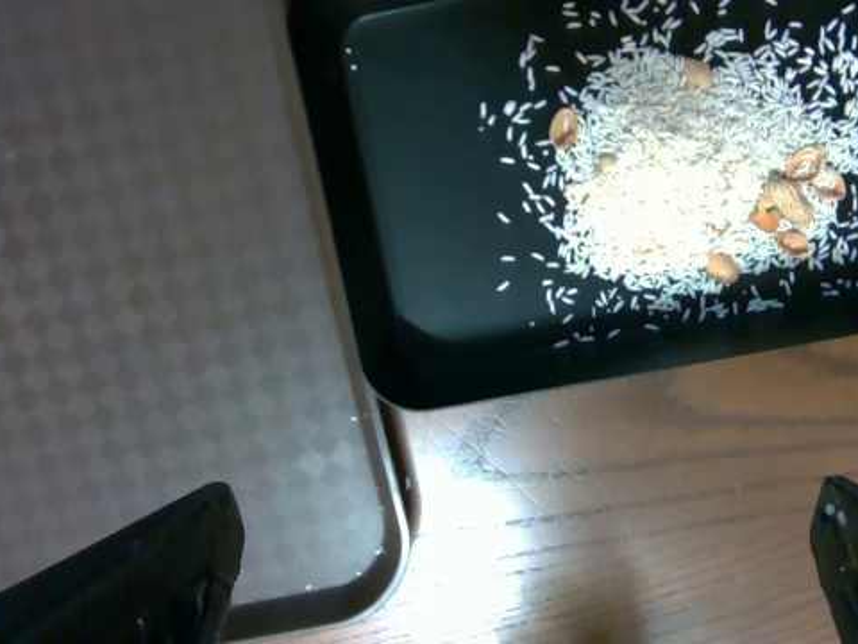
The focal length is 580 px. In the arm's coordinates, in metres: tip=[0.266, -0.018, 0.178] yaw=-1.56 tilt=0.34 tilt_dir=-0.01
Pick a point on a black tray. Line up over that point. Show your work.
Black tray: pixel (419, 185)
Going straight down, the gripper lands at: (514, 357)
Offset right in the picture ≈ -0.045 m
Offset up in the picture ≈ 0.081 m
Picture right, in the arm's axes = (cos(yaw), sin(yaw)) = (cos(-1.56), sin(-1.56)) = (0.011, -1.000)
Picture up, in the arm's axes = (-sin(yaw), cos(yaw)) = (1.000, 0.011)
Move = offset right · picture right + offset up · picture up = -0.045 · (0.011, -1.000) + 0.081 · (1.000, 0.011) = (0.081, 0.046) m
New position = tip + move = (0.266, -0.018) + (0.081, 0.046) = (0.347, 0.028) m
Length of the move = √(0.081² + 0.046²) = 0.093 m
Lined up to begin with (within 0.02 m)? 0.093 ≥ 0.02, so no
